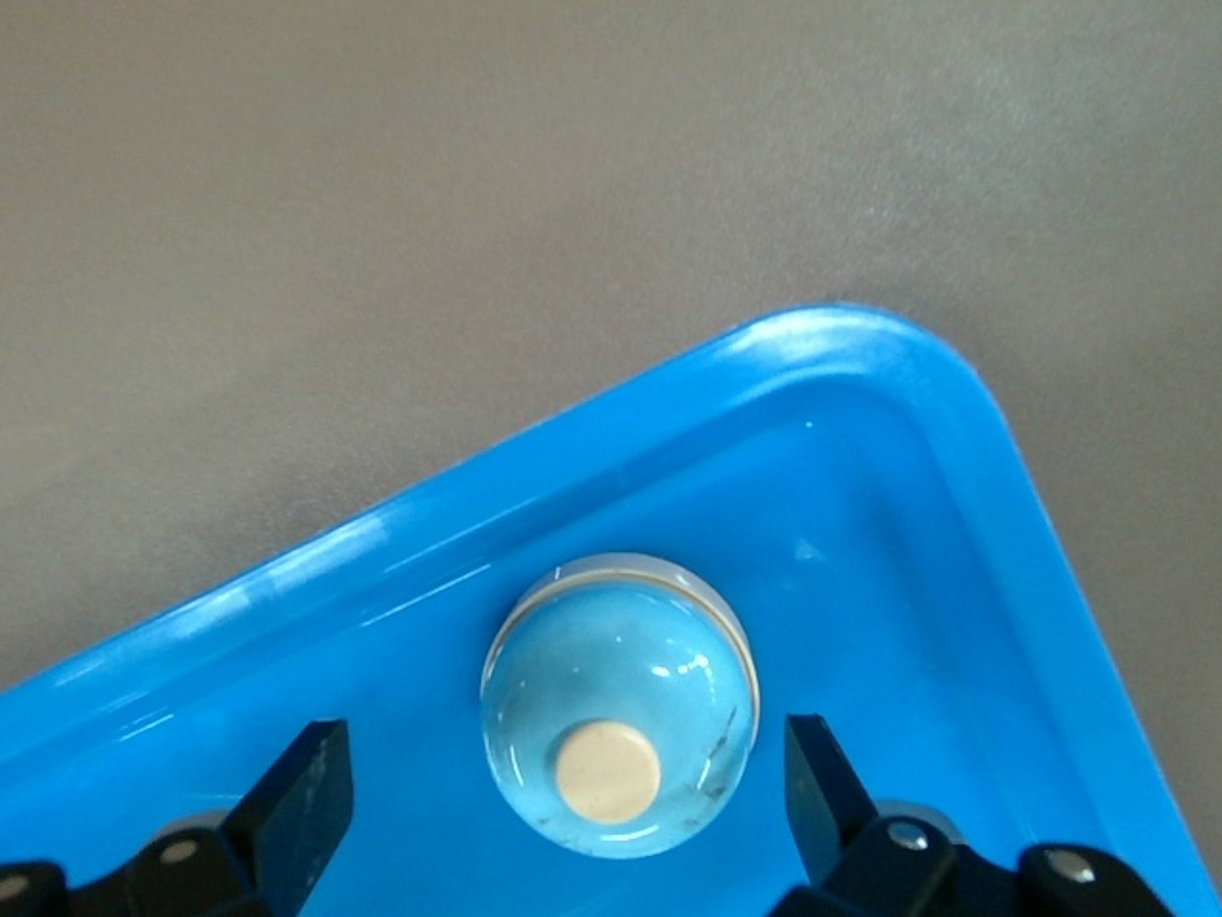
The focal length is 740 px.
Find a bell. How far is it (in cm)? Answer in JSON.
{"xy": [617, 705], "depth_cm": 14.2}
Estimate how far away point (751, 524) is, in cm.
17.5
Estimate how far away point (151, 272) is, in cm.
18.0
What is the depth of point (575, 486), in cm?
15.0
